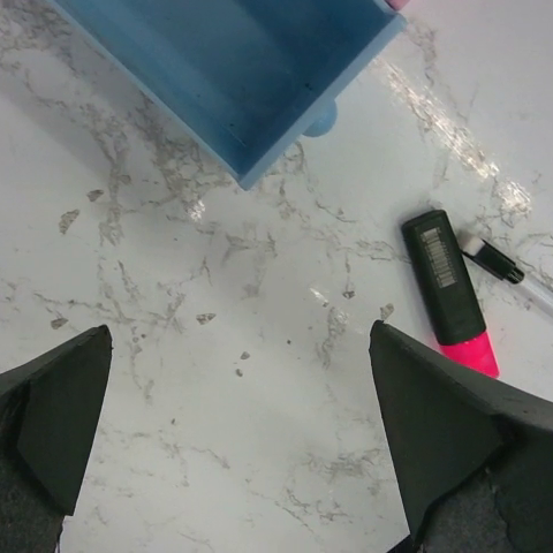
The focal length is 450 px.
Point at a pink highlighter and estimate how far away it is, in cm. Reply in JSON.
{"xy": [438, 264], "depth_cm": 23.7}
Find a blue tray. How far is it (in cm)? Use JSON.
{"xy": [249, 72], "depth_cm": 21.5}
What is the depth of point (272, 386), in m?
0.277
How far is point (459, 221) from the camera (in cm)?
24.2
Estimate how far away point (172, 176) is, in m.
0.234
